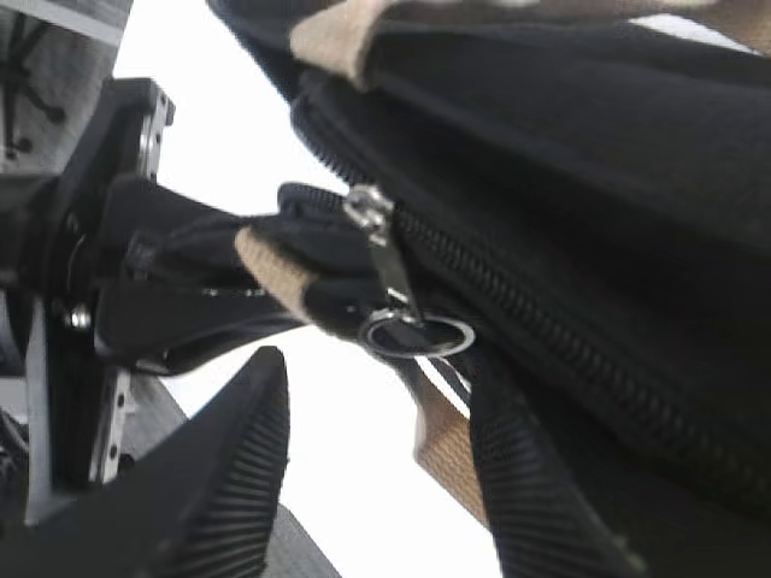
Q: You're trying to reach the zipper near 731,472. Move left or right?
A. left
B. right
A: B
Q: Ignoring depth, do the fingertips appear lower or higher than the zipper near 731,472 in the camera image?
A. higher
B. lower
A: A
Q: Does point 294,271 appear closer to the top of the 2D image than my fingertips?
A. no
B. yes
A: B
